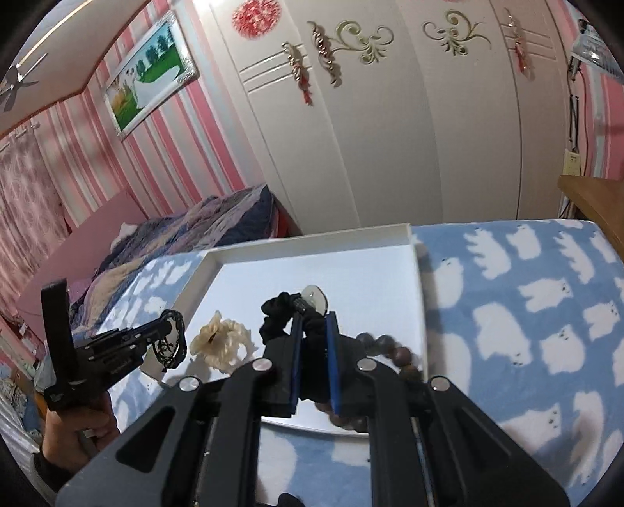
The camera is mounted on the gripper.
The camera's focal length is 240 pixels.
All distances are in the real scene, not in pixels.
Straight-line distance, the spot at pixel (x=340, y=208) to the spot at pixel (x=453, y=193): 53.6cm.
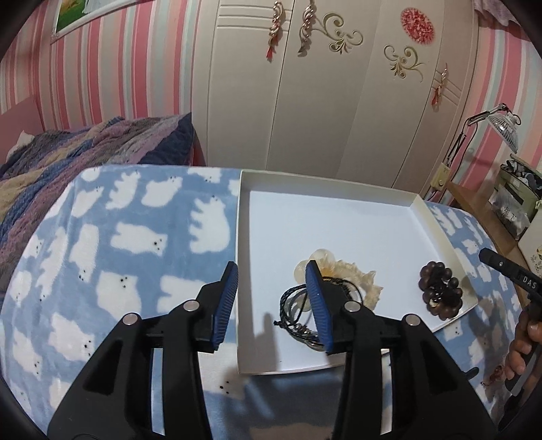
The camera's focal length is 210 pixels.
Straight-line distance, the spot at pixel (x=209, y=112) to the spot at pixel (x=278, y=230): 85.6cm.
